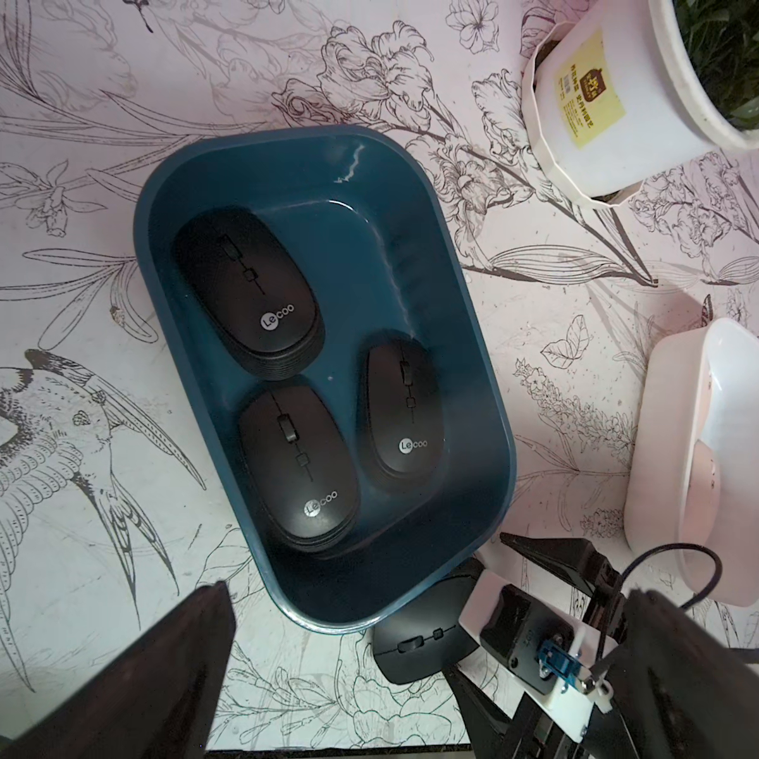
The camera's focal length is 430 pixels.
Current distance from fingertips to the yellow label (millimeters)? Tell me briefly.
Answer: Roughly 366 millimeters.
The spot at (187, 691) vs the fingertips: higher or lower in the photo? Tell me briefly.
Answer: In the photo, the spot at (187, 691) appears lower than the fingertips.
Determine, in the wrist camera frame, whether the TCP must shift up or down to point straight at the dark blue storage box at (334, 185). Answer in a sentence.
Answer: The gripper should go up.
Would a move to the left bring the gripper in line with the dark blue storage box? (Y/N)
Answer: Y
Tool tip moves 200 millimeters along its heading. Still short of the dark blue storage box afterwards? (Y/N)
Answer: Y
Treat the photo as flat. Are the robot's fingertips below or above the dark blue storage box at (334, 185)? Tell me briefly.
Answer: In the photo, the robot's fingertips are below the dark blue storage box at (334, 185).
